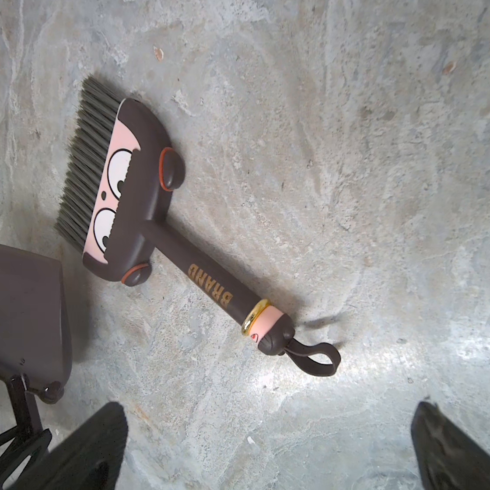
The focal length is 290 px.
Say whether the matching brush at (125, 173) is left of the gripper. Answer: yep
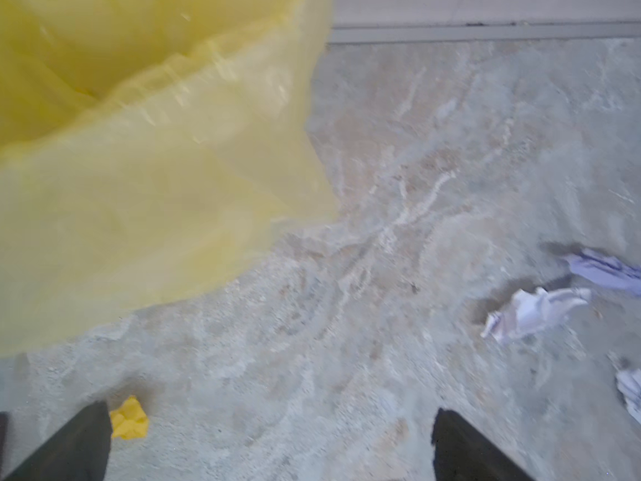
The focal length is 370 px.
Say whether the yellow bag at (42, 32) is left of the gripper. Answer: yep
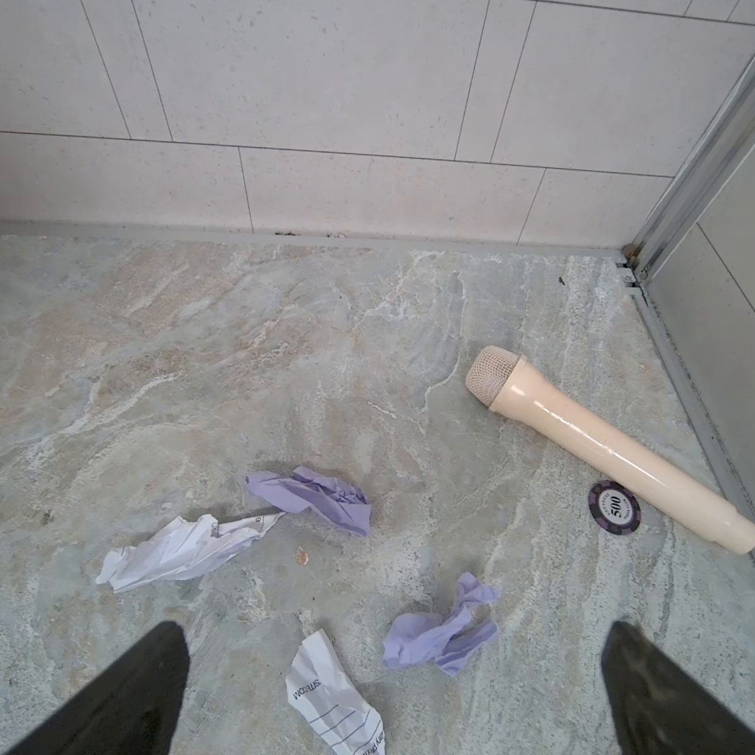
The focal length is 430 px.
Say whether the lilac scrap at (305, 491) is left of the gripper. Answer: yep
